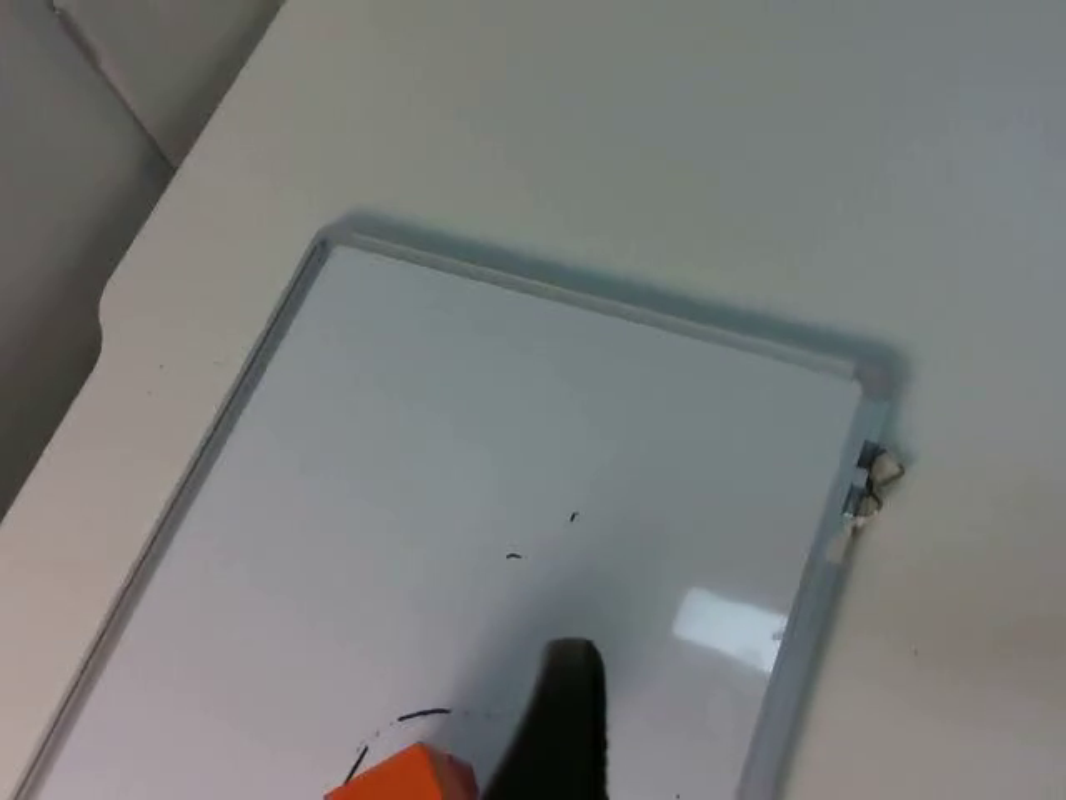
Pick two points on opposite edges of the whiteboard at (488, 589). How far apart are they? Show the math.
Physical span ≈ 38.7 cm
Edge pixels: (172, 509), (808, 671)
Span in pixels = √((808 − 172)² + (671 − 509)²) = 656 px
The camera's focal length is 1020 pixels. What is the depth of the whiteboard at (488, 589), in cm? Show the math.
Depth = focal length × physical span / span in pixels = 1020 × 38.7 / 656 = 60.2 cm
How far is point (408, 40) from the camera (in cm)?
77.0
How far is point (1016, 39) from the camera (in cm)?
67.6
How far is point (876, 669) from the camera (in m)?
0.532
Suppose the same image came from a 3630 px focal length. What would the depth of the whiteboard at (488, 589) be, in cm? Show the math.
Depth = focal length × physical span / span in pixels = 3630 × 38.7 / 656 = 214.1 cm
